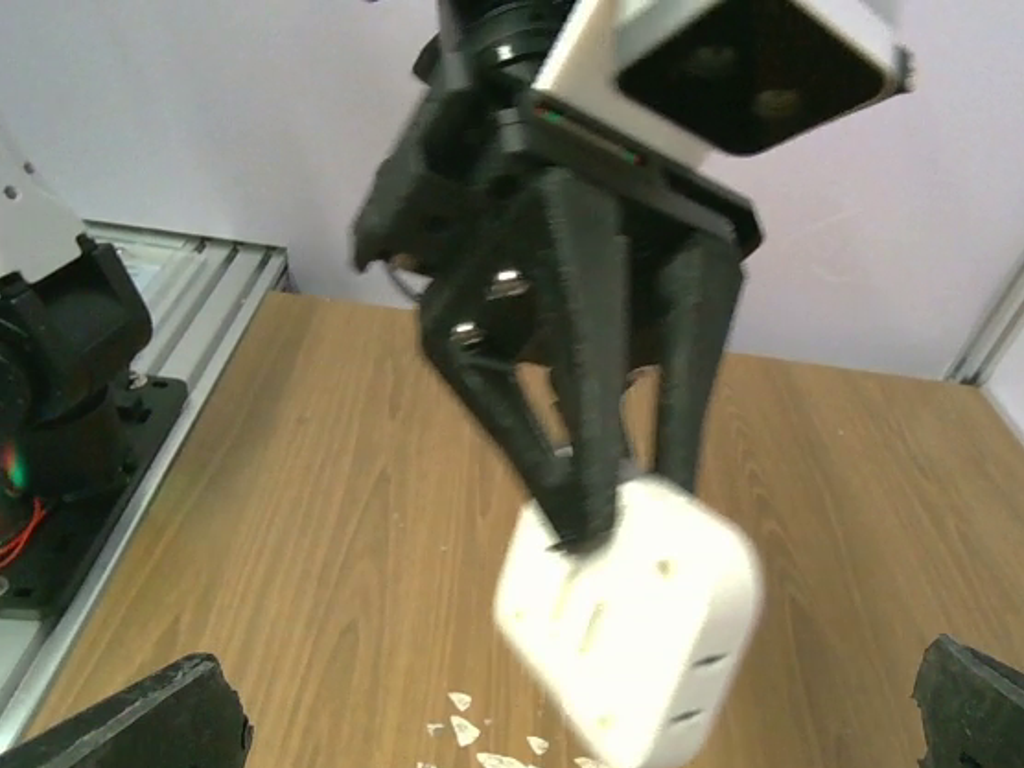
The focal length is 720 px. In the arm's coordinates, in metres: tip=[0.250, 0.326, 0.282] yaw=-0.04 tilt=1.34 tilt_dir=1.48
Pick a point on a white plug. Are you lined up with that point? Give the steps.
White plug: at (634, 630)
Where the gripper would land if it went straight down: below the picture
Offset right in the picture ≈ 0.017 m
Offset up in the picture ≈ 0.034 m
Picture right, in the arm's axes = (cos(yaw), sin(yaw)) = (cos(-0.04), sin(-0.04)) = (0.999, -0.040)
Picture up, in the arm's axes = (-sin(yaw), cos(yaw)) = (0.040, 0.999)
Move = offset right · picture right + offset up · picture up = 0.017 · (0.999, -0.040) + 0.034 · (0.040, 0.999) = (0.018, 0.033) m
Target = tip + move = (0.250, 0.326) + (0.018, 0.033) = (0.268, 0.359) m
Length of the move = √(0.018² + 0.033²) = 0.038 m
Lined up (within 0.02 m)? 0.038 ≥ 0.02, so no
